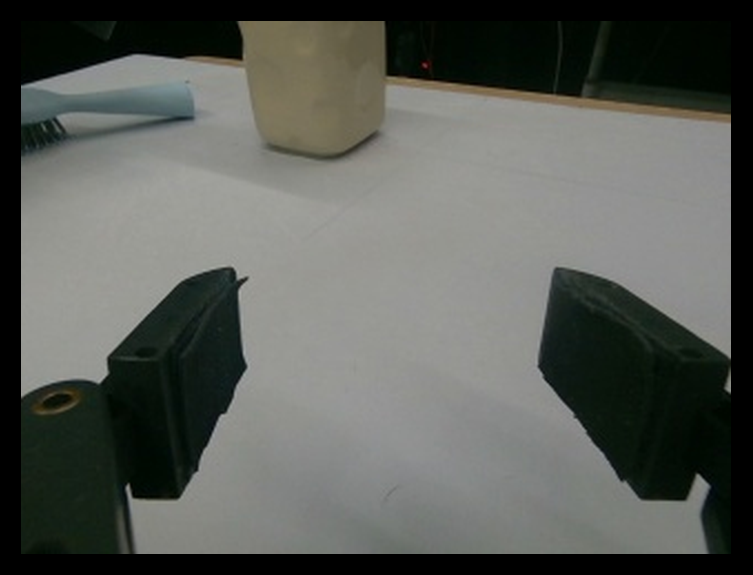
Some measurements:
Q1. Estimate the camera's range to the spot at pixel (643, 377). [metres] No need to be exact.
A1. 0.07

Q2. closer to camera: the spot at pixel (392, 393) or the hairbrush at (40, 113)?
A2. spot at pixel (392, 393)

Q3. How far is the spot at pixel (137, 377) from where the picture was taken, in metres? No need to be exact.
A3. 0.07

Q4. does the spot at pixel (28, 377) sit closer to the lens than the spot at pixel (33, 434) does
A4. Nope

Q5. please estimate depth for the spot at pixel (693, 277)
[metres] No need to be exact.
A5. 0.22

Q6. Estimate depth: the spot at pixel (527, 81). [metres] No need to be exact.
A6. 1.63

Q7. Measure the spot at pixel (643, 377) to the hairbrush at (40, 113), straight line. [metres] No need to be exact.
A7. 0.44

